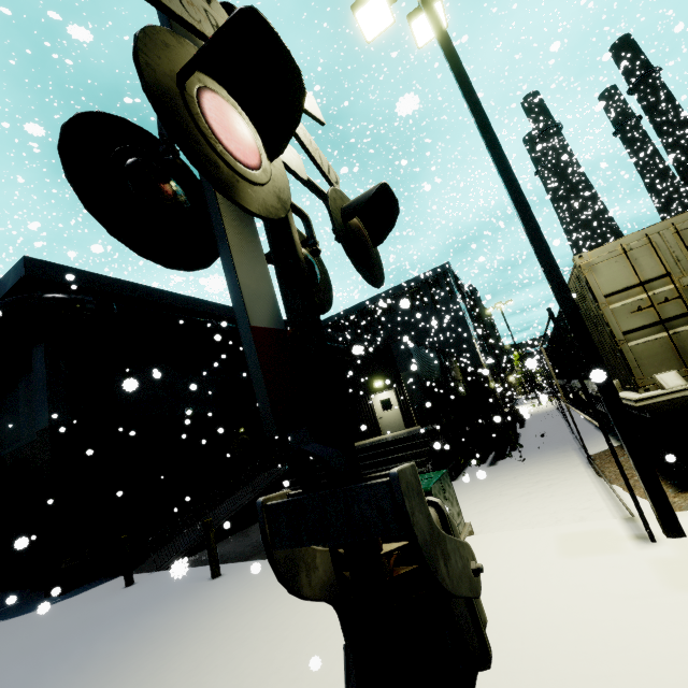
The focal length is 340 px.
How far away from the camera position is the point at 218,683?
3699mm

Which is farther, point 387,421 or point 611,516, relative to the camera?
point 387,421

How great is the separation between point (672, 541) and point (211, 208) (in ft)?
18.9

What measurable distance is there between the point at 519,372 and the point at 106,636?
70.4m

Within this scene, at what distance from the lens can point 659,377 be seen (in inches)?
220

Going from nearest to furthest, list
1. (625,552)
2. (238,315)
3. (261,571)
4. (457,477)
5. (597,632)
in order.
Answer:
(238,315) → (597,632) → (625,552) → (261,571) → (457,477)

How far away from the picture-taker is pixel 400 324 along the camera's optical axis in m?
37.8

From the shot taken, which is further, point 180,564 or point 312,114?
point 180,564

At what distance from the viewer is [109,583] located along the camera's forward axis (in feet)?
31.7

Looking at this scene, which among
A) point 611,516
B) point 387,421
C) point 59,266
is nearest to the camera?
point 611,516

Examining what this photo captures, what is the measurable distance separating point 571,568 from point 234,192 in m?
5.14

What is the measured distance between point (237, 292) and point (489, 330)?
46.4 meters

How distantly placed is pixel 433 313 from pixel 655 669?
3494cm

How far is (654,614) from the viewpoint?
2.95 meters

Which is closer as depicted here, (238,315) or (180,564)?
(238,315)

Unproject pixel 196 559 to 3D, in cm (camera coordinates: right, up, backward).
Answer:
(-420, -612, -977)

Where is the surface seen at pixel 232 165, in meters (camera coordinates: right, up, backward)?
(-0.42, 0.68, -1.31)

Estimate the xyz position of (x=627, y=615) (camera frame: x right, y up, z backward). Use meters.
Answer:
(2.49, -2.38, -3.02)

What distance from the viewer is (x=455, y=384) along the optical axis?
2991cm

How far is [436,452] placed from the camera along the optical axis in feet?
41.8

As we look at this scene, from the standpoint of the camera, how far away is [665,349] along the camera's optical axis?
572 cm

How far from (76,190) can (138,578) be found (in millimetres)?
11433

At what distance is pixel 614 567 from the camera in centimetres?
380
